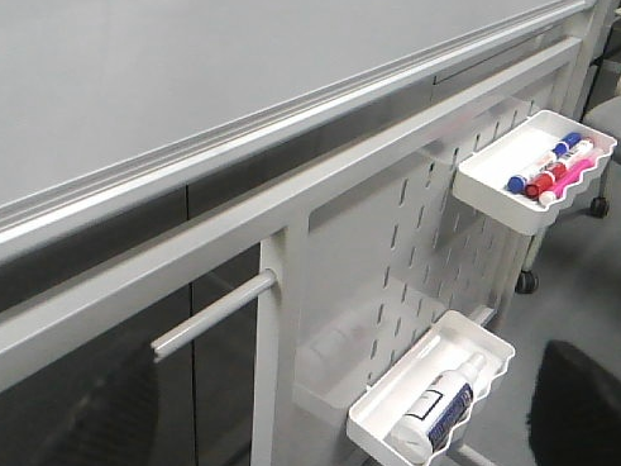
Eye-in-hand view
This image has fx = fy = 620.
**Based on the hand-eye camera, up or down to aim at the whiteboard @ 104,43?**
up

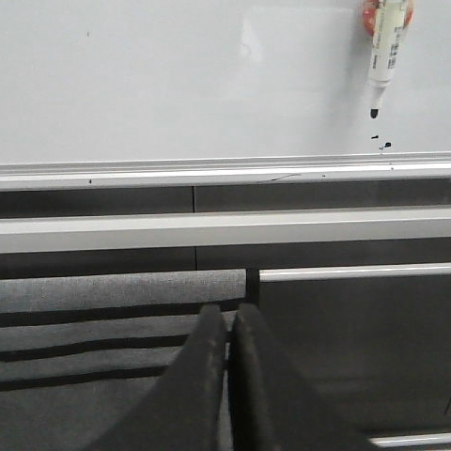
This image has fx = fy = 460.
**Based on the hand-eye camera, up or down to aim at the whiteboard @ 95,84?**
up

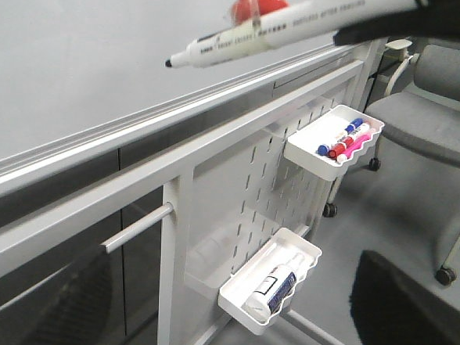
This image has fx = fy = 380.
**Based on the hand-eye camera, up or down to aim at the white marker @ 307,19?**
up

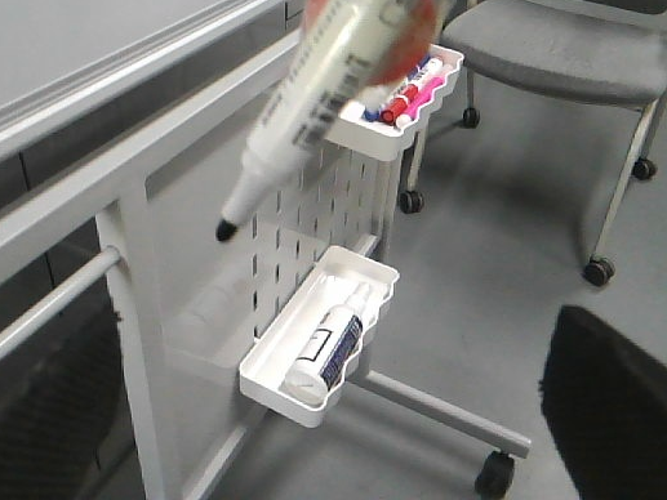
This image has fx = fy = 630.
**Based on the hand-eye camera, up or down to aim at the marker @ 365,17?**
up

